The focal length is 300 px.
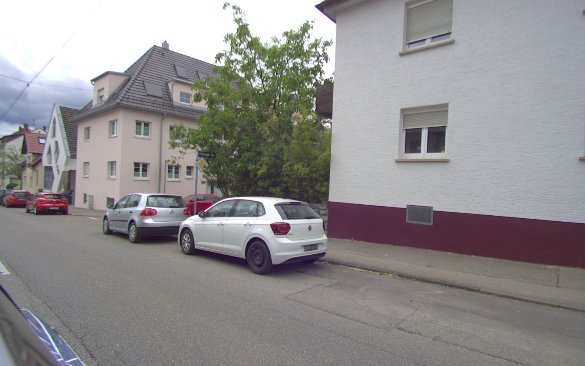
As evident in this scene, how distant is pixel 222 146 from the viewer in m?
12.4

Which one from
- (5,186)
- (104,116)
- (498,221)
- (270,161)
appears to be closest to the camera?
(498,221)

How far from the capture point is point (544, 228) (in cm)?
635

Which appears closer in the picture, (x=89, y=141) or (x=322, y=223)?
(x=322, y=223)

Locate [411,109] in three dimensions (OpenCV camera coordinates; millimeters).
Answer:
(3419, -1940, 8385)

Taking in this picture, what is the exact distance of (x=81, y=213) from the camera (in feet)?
69.7

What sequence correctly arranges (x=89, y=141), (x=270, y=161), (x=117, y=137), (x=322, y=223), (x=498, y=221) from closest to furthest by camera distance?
(x=322, y=223) → (x=498, y=221) → (x=270, y=161) → (x=117, y=137) → (x=89, y=141)

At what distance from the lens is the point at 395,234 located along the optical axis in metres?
8.41

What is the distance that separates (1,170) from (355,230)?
235 ft

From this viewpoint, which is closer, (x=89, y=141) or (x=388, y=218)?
(x=388, y=218)

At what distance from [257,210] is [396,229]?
4.37 metres

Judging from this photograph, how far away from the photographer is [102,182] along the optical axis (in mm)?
23014

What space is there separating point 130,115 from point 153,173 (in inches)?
166

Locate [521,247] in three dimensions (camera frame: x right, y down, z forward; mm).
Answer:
(5032, 1378, 6552)

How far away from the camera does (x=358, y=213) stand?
29.9 ft

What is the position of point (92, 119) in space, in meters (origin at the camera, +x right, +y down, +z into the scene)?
(-15.80, -4.93, 24.62)

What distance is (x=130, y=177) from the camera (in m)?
21.3

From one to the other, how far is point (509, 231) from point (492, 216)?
422mm

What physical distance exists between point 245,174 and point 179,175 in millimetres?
12813

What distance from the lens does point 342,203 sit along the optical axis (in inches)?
373

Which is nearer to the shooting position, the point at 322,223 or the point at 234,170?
the point at 322,223

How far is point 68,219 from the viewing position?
1718cm

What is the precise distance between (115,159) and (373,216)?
19.5 metres
